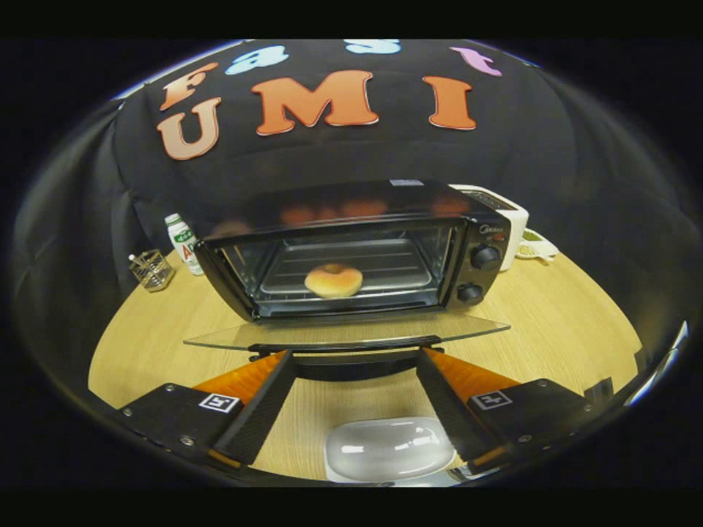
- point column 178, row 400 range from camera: 0.063 metres
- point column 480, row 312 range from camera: 0.326 metres
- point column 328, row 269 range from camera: 0.305 metres
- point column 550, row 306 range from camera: 0.306 metres
